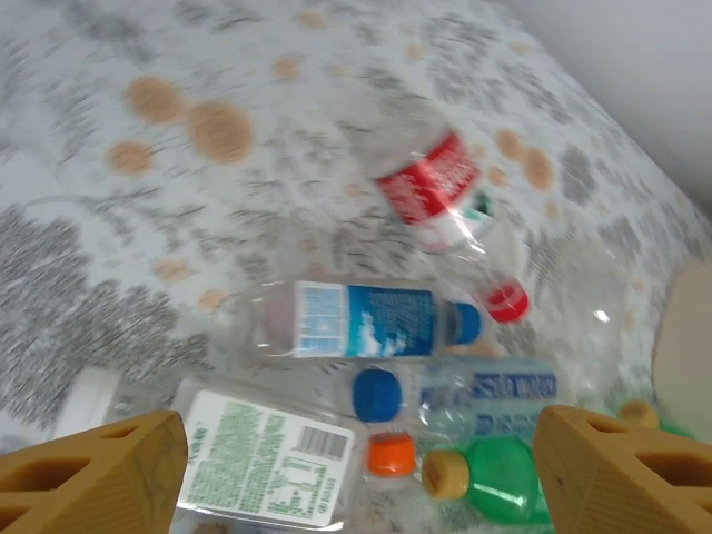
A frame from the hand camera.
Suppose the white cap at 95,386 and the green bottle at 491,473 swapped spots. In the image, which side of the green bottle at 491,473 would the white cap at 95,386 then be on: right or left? Right.
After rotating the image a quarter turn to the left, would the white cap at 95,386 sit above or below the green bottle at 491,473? Below.
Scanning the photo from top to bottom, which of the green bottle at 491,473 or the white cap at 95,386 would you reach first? The white cap.
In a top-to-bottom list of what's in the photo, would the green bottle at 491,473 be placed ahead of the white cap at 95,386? No.
